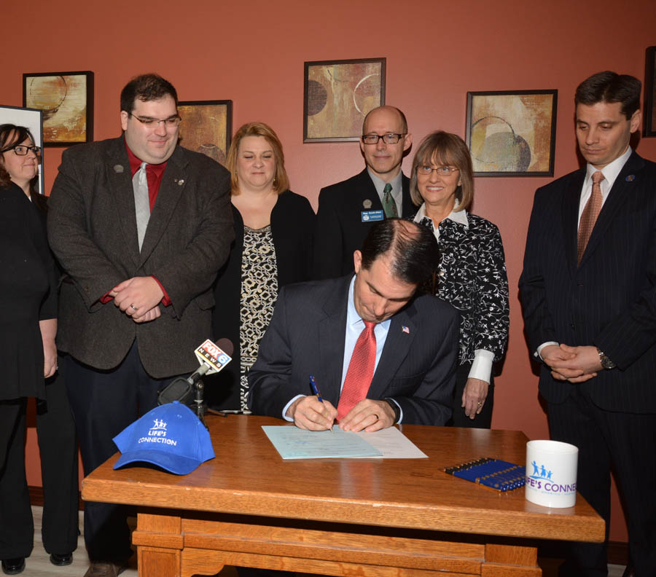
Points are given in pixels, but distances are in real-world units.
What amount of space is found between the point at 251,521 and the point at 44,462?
194 centimetres

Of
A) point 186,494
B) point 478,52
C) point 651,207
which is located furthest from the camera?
point 478,52

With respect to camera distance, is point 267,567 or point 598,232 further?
point 598,232

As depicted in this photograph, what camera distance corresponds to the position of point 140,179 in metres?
2.54

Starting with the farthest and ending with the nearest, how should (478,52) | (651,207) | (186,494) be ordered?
(478,52) → (651,207) → (186,494)

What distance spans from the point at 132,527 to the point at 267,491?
90.6 inches

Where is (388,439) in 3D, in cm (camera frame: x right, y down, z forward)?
(17, 42, 169)

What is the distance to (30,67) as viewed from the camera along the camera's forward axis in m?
3.58

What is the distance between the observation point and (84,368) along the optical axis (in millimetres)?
2500

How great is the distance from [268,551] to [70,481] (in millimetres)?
1880

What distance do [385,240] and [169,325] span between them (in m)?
1.05

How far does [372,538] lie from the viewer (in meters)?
1.36

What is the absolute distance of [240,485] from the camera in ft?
4.42

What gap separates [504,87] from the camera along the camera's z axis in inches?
124

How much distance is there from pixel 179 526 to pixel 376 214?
1.78 m

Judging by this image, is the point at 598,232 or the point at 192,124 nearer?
the point at 598,232

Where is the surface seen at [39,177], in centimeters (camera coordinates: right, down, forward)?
(-167, -64, 357)

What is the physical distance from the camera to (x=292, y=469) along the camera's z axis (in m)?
1.45

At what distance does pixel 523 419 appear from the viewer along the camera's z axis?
327 centimetres

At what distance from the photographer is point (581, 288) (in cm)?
241

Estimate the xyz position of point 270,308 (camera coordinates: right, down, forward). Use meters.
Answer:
(-0.26, 0.09, 2.81)

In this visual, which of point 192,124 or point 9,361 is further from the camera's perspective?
point 192,124

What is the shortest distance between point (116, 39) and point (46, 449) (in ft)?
7.38
